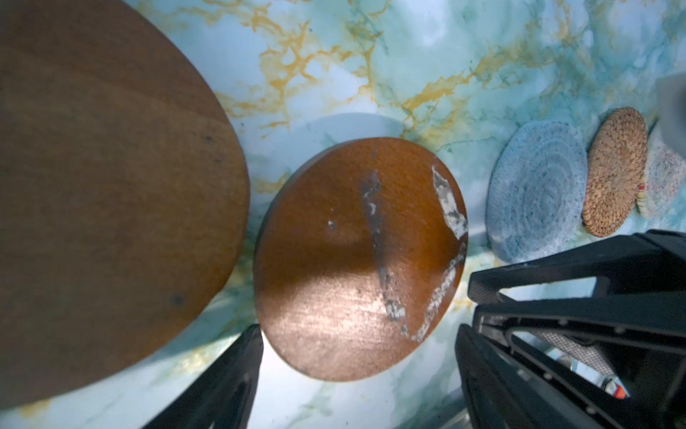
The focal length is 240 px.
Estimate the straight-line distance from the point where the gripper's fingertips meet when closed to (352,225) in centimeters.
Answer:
4.1

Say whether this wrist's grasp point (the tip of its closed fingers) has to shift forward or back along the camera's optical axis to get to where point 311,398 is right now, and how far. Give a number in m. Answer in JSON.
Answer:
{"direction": "forward", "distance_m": 0.027}

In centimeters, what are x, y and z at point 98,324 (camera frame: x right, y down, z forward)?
(-7.6, 3.4, 7.0)

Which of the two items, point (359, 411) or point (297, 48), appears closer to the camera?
point (297, 48)

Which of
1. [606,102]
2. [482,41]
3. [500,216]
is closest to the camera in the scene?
[482,41]

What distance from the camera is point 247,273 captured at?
96 mm

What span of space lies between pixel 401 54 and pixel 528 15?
0.306ft

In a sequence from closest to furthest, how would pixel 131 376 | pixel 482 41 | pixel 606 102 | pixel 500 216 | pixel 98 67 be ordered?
1. pixel 98 67
2. pixel 131 376
3. pixel 482 41
4. pixel 500 216
5. pixel 606 102

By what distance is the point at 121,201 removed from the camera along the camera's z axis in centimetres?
6.7

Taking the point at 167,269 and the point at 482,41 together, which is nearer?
the point at 167,269

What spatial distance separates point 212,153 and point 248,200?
1.7 cm

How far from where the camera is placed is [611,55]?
18.6 cm

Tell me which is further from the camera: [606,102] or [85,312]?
[606,102]

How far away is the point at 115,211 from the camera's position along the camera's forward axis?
2.65 inches

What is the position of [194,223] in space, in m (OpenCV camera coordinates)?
(-0.052, 0.007, 0.076)

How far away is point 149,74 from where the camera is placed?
0.07 meters

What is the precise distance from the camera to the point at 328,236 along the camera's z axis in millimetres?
96

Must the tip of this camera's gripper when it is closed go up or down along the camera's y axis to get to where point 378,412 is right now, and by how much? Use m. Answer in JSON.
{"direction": "down", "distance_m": 0.069}

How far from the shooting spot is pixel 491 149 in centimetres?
14.5

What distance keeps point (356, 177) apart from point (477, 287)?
0.10m

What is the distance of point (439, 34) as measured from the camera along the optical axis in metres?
0.12

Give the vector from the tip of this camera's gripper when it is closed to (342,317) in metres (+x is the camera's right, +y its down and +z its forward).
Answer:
(-0.006, -0.002, 0.012)

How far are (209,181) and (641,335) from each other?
5.96 inches

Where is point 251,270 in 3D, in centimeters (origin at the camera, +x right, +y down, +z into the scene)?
(-4.3, 2.7, 9.6)

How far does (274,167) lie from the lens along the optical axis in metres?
0.09

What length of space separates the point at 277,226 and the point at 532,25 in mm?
178

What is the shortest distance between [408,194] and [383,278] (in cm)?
3.8
